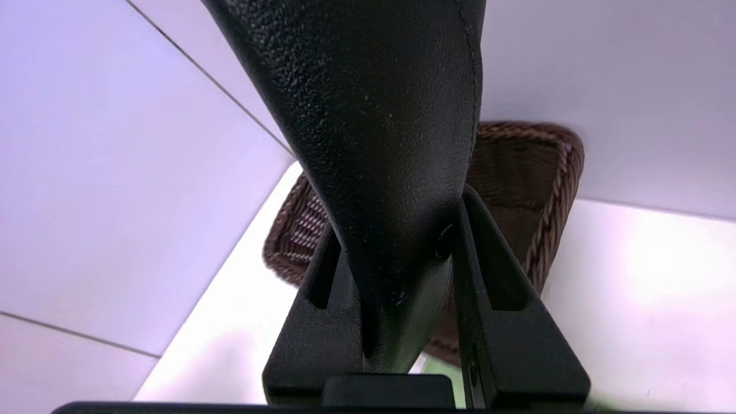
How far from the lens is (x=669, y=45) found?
0.205m

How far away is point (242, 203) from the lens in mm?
649

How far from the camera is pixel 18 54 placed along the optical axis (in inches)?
16.06

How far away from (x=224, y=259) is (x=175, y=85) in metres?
0.290

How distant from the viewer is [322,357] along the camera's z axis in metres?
0.068

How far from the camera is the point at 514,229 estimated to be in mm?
374

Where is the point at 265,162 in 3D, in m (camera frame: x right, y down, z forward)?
(-0.189, -0.084, 0.668)

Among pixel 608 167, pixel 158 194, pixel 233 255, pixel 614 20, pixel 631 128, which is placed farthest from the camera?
pixel 233 255

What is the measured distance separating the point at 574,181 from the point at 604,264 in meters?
0.105

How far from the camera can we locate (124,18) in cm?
47.9

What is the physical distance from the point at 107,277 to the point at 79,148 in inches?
7.01

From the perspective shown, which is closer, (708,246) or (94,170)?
(708,246)

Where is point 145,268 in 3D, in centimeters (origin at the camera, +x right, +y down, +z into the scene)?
(-33.7, 8.8, 55.4)

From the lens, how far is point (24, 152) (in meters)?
0.425

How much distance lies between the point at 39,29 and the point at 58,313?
34.4 centimetres

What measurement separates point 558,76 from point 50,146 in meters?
0.545

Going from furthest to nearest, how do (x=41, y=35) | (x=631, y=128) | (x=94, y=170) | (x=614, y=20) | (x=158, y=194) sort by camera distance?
(x=158, y=194)
(x=94, y=170)
(x=41, y=35)
(x=631, y=128)
(x=614, y=20)

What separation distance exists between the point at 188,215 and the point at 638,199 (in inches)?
22.97

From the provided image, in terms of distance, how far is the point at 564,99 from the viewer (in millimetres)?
273

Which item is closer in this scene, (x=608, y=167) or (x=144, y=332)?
(x=608, y=167)

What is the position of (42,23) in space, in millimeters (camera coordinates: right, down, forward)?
(-371, -210, 419)

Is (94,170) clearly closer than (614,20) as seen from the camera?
No

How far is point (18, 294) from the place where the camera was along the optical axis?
0.450 m
